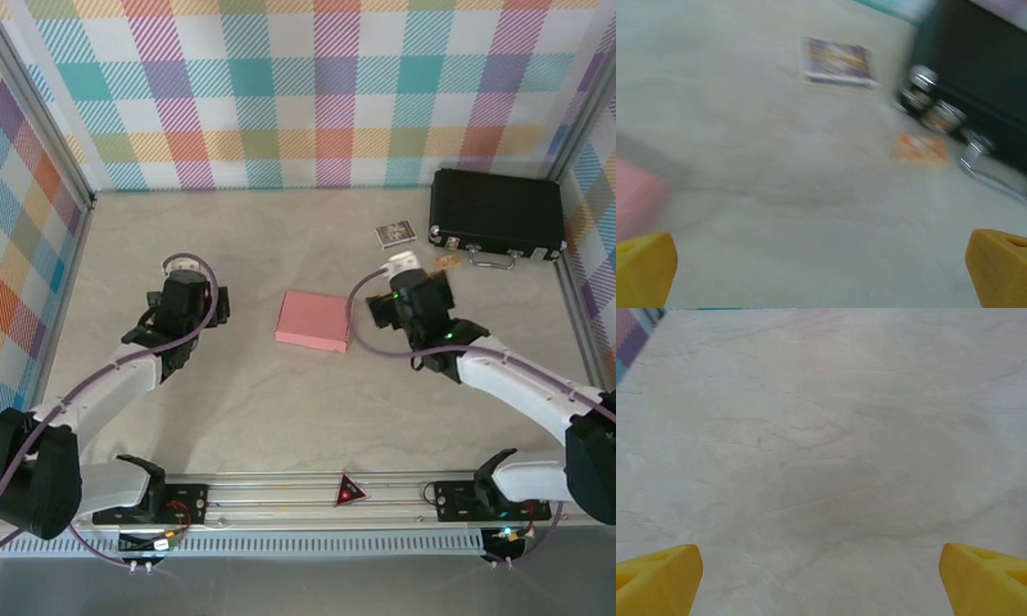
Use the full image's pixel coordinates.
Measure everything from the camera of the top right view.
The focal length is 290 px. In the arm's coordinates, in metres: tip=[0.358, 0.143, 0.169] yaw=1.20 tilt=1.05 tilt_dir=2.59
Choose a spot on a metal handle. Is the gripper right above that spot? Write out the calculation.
Metal handle: at (999, 174)
Where the gripper would land: (759, 291)
Offset right in the image ≈ 0.269 m
Offset up in the image ≈ 0.127 m
Image right, in the arm's axes = (cos(yaw), sin(yaw)) = (cos(1.20), sin(1.20)) = (0.362, 0.932)
Image up, in the arm's axes = (-sin(yaw), cos(yaw)) = (-0.932, 0.362)
Move = offset right × image right + offset up × image up = 0.269 × (0.362, 0.932) + 0.127 × (-0.932, 0.362) = (-0.021, 0.297) m
New position = tip + move = (0.358, 0.143) + (-0.021, 0.297) = (0.337, 0.440) m
Length of the move = √((-0.021)² + 0.297²) = 0.298 m
Lined up (within 0.02 m)? 0.298 ≥ 0.02, so no
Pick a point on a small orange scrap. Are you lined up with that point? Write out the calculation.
Small orange scrap: at (920, 146)
Where the gripper would land: (759, 291)
Offset right in the image ≈ 0.158 m
Offset up in the image ≈ 0.141 m
Image right, in the arm's axes = (cos(yaw), sin(yaw)) = (cos(1.20), sin(1.20)) = (0.362, 0.932)
Image up, in the arm's axes = (-sin(yaw), cos(yaw)) = (-0.932, 0.362)
Move = offset right × image right + offset up × image up = 0.158 × (0.362, 0.932) + 0.141 × (-0.932, 0.362) = (-0.074, 0.198) m
New position = tip + move = (0.358, 0.143) + (-0.074, 0.198) = (0.284, 0.341) m
Length of the move = √((-0.074)² + 0.198²) = 0.211 m
Lined up (within 0.02 m)? 0.211 ≥ 0.02, so no
